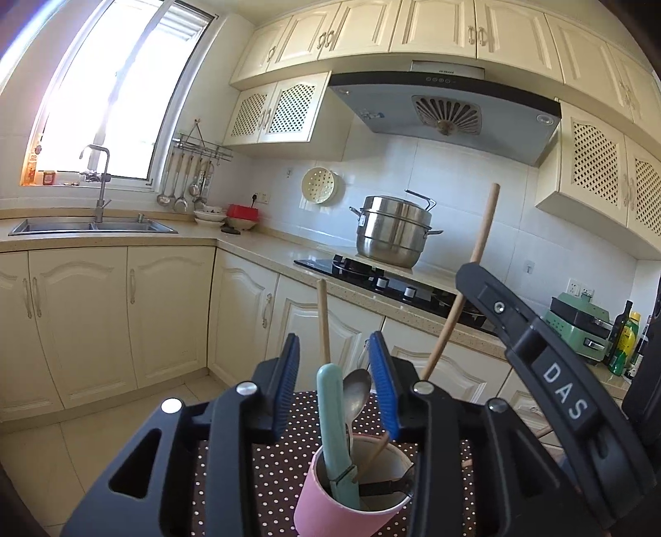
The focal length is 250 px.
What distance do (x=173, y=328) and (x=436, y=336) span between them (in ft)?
3.44

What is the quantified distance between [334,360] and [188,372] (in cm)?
83.1

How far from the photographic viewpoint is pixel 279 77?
1.12 metres

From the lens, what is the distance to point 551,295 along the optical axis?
86.1 centimetres

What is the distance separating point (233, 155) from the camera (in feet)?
4.97

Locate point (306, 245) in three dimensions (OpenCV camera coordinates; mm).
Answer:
(-154, -183, 1484)

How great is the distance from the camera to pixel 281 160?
61.51 inches

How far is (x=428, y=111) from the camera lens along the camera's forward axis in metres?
0.85

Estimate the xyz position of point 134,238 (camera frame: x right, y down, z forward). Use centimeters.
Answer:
(-71.9, -13.7, 70.8)

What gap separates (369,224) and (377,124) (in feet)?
2.07

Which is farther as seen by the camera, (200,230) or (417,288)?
(200,230)

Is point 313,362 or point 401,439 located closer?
point 401,439

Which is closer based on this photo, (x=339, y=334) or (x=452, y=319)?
(x=452, y=319)

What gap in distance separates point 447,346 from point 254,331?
0.72 metres

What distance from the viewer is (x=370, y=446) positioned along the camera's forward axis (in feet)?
0.58

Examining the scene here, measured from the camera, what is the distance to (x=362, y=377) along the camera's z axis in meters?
0.18

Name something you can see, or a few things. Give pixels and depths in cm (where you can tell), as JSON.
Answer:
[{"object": "mint-green utensil", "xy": [334, 430], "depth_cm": 14.5}, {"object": "metal spoon", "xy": [357, 393], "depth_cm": 17.5}, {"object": "dotted cloth", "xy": [289, 446], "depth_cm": 25.8}, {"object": "pink cup", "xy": [331, 510]}]

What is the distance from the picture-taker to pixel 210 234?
110.5cm
